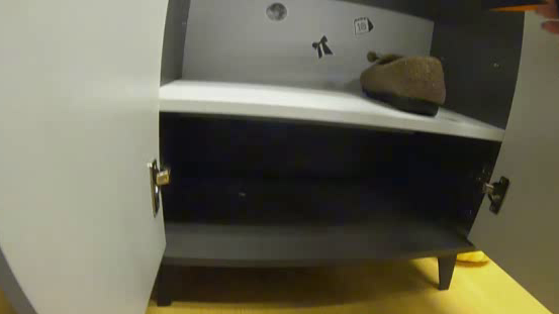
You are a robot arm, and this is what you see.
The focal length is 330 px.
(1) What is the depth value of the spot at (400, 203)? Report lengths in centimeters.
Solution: Approximately 54.5 centimeters
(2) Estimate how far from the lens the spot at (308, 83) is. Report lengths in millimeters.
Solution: Approximately 597 millimeters
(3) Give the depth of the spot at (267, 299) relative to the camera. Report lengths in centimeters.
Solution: Approximately 43.7 centimeters
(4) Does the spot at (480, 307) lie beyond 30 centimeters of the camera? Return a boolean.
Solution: True
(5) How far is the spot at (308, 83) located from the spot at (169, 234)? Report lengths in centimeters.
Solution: Approximately 39.5 centimeters
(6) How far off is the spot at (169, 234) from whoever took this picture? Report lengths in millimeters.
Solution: Approximately 388 millimeters
